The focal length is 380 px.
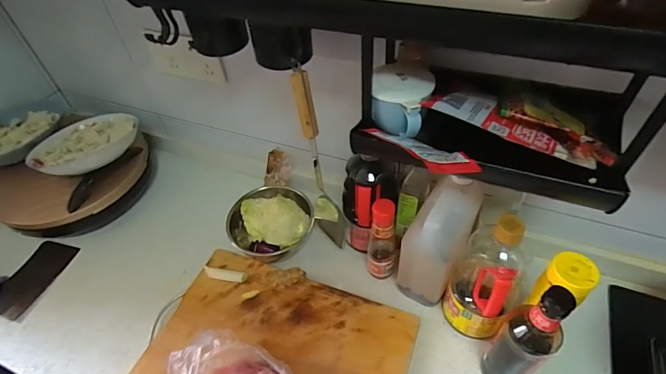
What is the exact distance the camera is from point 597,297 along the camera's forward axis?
0.66m

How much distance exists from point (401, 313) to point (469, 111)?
0.38 metres

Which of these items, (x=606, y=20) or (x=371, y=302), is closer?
(x=606, y=20)

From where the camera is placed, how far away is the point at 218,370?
572 mm

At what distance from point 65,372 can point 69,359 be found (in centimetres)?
1.8

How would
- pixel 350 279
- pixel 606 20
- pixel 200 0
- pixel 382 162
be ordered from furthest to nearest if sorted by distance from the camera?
pixel 350 279 > pixel 382 162 > pixel 200 0 > pixel 606 20

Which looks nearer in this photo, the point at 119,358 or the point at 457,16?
the point at 457,16

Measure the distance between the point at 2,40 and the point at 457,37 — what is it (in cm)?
96.0

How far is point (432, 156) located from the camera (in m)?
0.41

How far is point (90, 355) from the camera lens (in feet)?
2.03

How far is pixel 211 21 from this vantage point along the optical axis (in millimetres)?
473

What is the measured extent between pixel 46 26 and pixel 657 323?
1.32 m

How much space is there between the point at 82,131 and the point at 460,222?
2.548 ft

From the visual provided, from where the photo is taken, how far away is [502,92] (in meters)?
0.48

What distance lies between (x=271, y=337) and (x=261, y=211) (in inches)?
8.66

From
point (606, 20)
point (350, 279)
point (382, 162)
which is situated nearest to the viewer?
point (606, 20)

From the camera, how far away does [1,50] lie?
0.82 metres

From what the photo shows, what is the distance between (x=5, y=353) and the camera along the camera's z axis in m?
0.63

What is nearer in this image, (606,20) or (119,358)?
(606,20)

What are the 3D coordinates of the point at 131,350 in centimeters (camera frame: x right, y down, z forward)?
(-32.9, 26.7, 62.6)

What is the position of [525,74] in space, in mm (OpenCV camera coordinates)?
(254, -148, 500)

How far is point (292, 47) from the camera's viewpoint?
1.520 ft

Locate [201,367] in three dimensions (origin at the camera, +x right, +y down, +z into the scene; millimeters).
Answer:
(-193, 266, 563)
